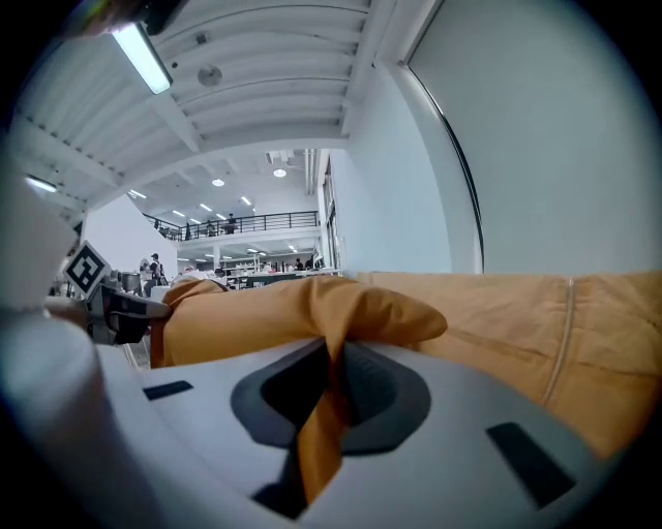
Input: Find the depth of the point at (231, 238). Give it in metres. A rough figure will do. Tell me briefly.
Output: Around 5.1m.
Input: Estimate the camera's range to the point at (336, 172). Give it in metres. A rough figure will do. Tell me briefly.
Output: Somewhere near 2.6m.
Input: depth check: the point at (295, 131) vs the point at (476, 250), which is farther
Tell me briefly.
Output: Looks like the point at (295, 131).
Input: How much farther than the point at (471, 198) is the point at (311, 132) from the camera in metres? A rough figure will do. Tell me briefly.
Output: Close to 1.0m.
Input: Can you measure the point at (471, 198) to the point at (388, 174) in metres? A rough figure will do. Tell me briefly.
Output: Roughly 0.6m.
